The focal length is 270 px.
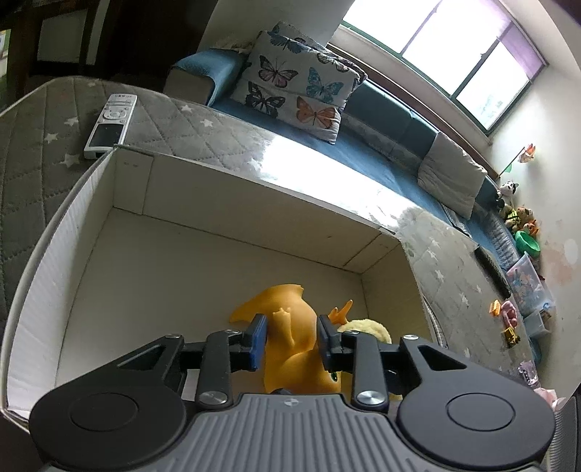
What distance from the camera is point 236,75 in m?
1.157

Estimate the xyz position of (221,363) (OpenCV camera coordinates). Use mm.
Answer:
(-22, 35, 77)

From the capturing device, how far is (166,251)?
0.203 m

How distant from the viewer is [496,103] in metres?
1.919

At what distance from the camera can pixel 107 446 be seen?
0.034 meters

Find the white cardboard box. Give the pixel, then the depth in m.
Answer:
(218, 189), 0.198 m

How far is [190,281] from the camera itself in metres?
0.200

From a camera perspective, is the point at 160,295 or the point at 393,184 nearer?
the point at 160,295

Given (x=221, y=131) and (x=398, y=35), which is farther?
(x=398, y=35)

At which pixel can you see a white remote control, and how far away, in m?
(111, 125), 0.245 m

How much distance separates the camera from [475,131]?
2.127 meters

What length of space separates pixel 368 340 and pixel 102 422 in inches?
3.64

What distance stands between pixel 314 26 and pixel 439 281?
68.71 inches

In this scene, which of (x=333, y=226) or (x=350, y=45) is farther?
(x=350, y=45)

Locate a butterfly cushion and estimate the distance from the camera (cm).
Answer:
(294, 84), 123.6 cm

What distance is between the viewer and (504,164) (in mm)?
1978

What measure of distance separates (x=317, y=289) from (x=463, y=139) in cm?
252.6

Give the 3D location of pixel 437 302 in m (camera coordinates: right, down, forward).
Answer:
(0.220, 0.076, 0.359)

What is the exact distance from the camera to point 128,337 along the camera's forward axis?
151mm

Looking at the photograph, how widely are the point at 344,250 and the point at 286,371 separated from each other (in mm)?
164
